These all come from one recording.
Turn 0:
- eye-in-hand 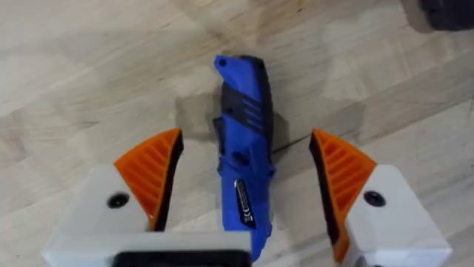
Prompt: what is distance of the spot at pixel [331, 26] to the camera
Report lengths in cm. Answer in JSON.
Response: {"value_cm": 25.4}

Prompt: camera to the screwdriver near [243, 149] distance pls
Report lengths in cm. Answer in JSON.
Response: {"value_cm": 21.7}

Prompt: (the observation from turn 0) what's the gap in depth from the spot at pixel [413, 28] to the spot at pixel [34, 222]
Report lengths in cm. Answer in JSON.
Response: {"value_cm": 4.3}

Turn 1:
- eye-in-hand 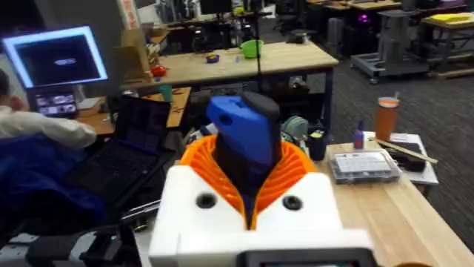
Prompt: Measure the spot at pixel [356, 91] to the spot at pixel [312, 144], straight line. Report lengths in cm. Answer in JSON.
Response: {"value_cm": 299.8}

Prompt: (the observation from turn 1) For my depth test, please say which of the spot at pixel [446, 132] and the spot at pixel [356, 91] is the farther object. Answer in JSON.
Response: {"value": "spot at pixel [356, 91]"}

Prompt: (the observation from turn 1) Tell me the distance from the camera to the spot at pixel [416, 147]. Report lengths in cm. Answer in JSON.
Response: {"value_cm": 133.2}

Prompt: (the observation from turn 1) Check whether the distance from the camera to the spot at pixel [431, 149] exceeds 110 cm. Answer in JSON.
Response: {"value": true}

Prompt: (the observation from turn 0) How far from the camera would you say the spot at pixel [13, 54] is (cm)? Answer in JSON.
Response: {"value_cm": 25.6}

